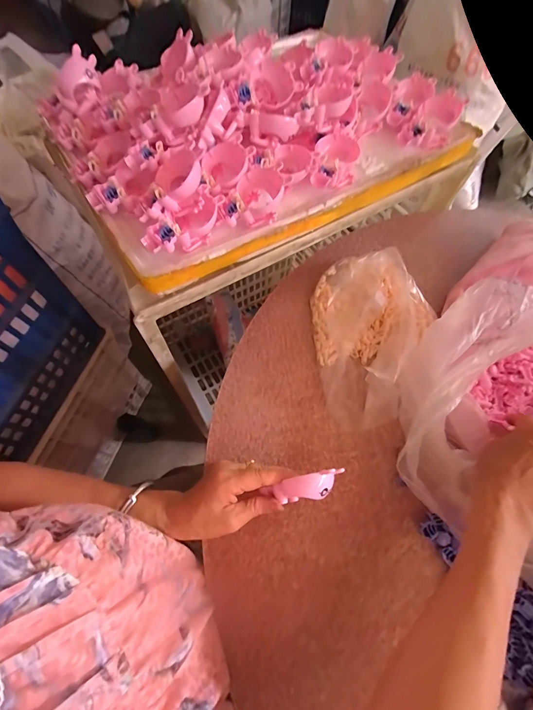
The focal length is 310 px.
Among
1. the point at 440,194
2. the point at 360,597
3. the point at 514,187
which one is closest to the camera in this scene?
the point at 360,597

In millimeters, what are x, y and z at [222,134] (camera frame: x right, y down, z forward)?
(-55, -278, 396)

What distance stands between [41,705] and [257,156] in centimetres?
52.3

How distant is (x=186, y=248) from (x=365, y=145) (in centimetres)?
32.6

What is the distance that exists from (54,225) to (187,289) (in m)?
0.80

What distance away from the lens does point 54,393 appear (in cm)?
72.4

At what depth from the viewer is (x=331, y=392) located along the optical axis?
1.420 ft

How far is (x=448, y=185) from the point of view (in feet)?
1.91

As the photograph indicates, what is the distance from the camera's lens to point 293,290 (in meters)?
0.51

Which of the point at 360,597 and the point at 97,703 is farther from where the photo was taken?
the point at 360,597

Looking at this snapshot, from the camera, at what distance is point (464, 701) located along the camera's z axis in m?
0.22

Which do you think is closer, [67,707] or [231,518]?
[67,707]

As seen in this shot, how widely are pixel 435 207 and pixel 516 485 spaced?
52.4 cm

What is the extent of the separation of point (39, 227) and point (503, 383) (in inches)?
43.49

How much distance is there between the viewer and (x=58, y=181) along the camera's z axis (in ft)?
3.08

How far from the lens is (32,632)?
0.564 ft

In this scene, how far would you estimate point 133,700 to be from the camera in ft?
0.64

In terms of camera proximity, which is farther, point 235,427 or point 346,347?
point 346,347

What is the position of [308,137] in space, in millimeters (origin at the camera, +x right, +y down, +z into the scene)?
(62, -321, 465)

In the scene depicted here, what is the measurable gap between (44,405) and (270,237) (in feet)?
2.15

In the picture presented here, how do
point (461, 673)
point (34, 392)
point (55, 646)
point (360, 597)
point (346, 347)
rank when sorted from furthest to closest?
point (34, 392)
point (346, 347)
point (360, 597)
point (461, 673)
point (55, 646)

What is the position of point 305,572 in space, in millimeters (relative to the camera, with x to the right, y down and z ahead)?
(44, 249, 361)

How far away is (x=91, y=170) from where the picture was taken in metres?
0.40
